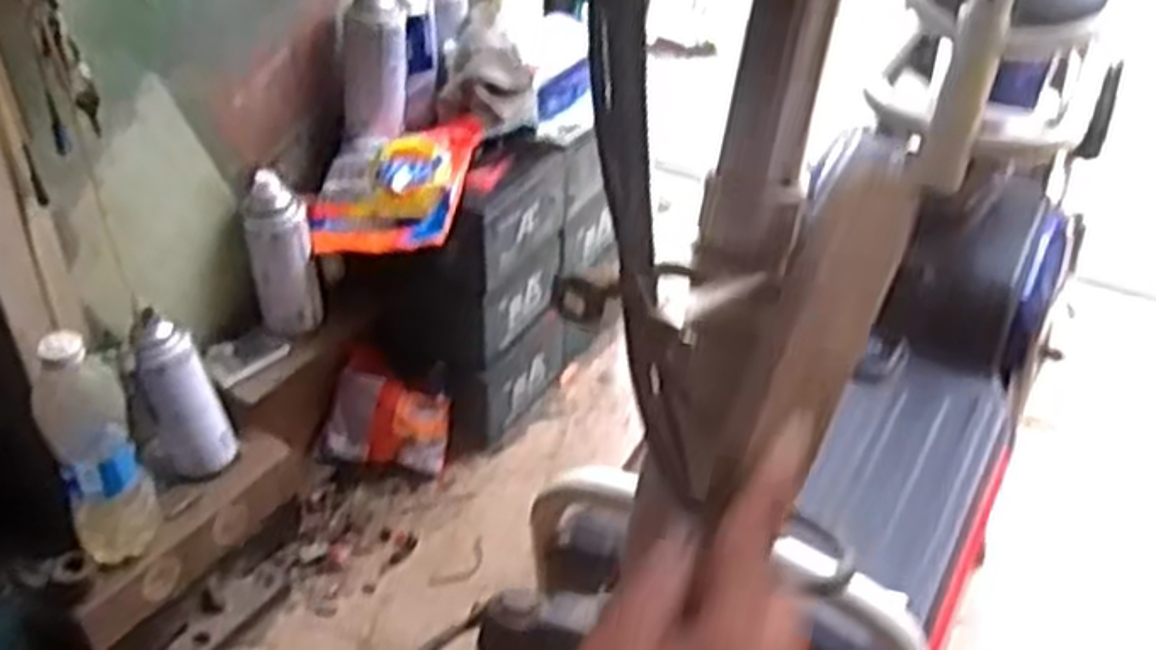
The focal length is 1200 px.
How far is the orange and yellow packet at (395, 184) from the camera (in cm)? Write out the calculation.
Edge pixels: (307, 214), (471, 160)
Real span ≈ 16.7 cm
Span in the image = √((471 − 307)² + (214 − 160)²) = 173 px
Distance from the camera = focal length × real span / span in the image = 1200 × 16.7 / 173 = 115.8 cm
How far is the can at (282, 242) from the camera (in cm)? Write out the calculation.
Edge pixels: (265, 168), (294, 337)
Real span ≈ 16.4 cm
Span in the image = √((294 − 265)² + (337 − 168)²) = 171 px
Distance from the camera = focal length × real span / span in the image = 1200 × 16.4 / 171 = 115.1 cm
